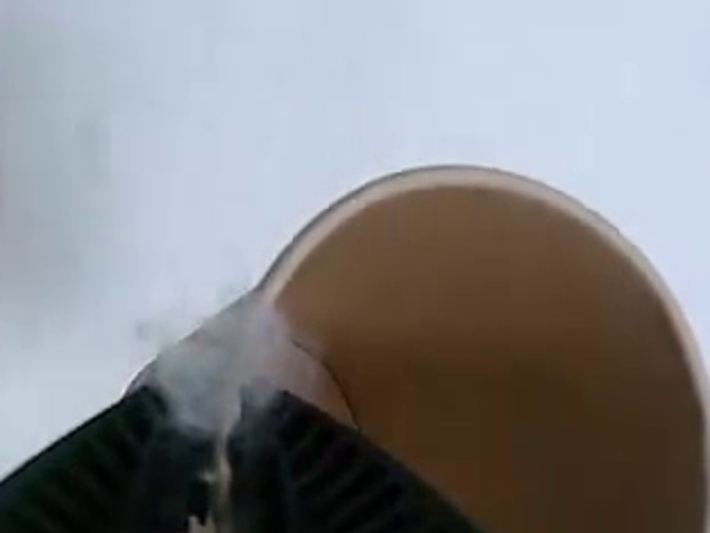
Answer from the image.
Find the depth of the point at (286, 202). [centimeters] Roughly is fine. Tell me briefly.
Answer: The estimated depth of the point at (286, 202) from the camera is 32 centimeters.
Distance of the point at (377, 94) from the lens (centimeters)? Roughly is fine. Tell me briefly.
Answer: The camera is separated from the point at (377, 94) by 33 centimeters.
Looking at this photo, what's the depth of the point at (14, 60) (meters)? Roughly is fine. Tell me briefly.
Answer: Seen from the camera, the point at (14, 60) lies at a depth of 0.30 meters.
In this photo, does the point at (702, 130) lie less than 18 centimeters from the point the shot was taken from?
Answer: no
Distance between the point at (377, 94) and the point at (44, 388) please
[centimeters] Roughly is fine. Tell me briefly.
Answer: A string stretched from the point at (377, 94) to the point at (44, 388) would measure 14 centimeters.
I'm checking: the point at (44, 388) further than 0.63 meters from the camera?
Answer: no
